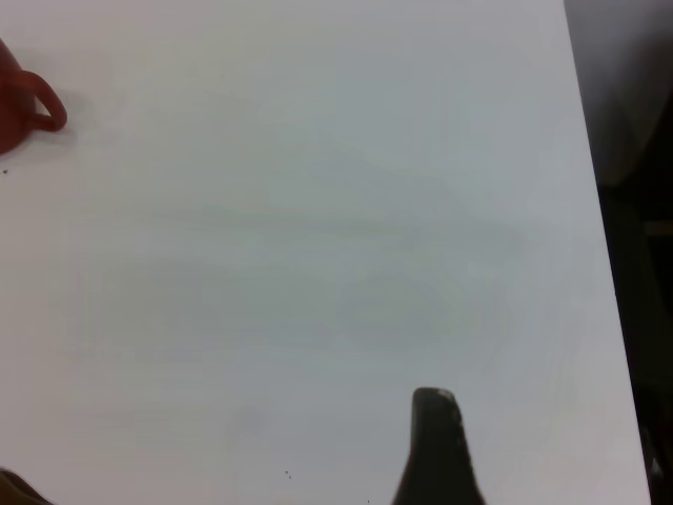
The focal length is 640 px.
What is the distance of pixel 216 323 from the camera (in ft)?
1.66

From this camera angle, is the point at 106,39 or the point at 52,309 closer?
the point at 52,309

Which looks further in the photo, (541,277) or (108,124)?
(108,124)

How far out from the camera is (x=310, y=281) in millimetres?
526

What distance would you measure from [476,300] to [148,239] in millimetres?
277

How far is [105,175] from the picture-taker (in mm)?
569

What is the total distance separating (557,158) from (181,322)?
0.37 m

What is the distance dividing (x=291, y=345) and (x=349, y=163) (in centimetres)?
18.4

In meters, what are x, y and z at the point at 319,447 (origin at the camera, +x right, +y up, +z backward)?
(-0.008, -0.137, -0.462)

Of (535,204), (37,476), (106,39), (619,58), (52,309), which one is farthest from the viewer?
(619,58)

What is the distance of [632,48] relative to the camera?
95.5 cm

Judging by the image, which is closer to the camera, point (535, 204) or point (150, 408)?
point (150, 408)

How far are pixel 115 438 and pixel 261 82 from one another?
355mm

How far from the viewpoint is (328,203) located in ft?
1.85

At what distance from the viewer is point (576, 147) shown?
23.69 inches

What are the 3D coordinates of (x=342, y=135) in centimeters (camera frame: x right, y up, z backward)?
(1.1, 11.5, -60.0)

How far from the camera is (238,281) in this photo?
52.3 cm

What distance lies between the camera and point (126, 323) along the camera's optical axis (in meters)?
0.50

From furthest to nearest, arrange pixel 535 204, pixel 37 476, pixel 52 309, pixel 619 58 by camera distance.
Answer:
1. pixel 619 58
2. pixel 535 204
3. pixel 52 309
4. pixel 37 476

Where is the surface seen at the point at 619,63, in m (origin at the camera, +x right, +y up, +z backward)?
(0.439, 0.296, -0.982)

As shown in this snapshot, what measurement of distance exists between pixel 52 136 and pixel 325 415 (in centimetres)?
35.6

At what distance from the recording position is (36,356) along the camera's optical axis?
48.8 centimetres

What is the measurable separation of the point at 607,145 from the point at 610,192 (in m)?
0.23
